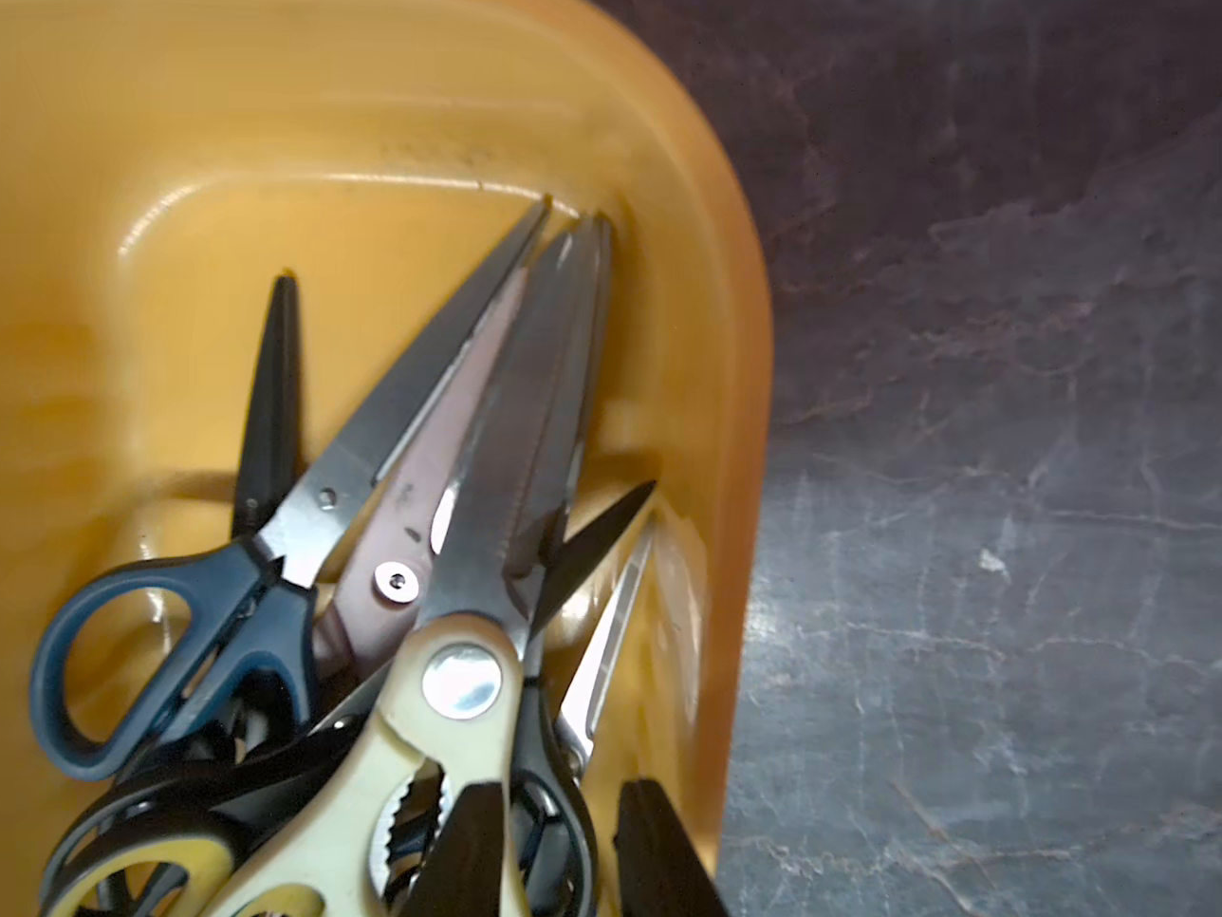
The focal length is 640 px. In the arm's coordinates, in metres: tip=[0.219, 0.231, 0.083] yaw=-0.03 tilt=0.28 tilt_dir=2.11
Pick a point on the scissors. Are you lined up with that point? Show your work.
Scissors: at (243, 585)
Where the gripper would land: (589, 647)
Offset right in the picture ≈ -0.078 m
Offset up in the picture ≈ 0.013 m
Picture right, in the arm's axes = (cos(yaw), sin(yaw)) = (cos(-0.03), sin(-0.03)) = (1.000, -0.030)
Picture up, in the arm's axes = (-sin(yaw), cos(yaw)) = (0.030, 1.000)
Move = offset right * picture right + offset up * picture up = -0.078 * (1.000, -0.030) + 0.013 * (0.030, 1.000) = (-0.078, 0.015) m
Target = tip + move = (0.219, 0.231) + (-0.078, 0.015) = (0.141, 0.246) m
Length of the move = sqrt((-0.078)^2 + 0.015^2) = 0.079 m
Lined up (within 0.02 m)? 0.079 >= 0.02, so no
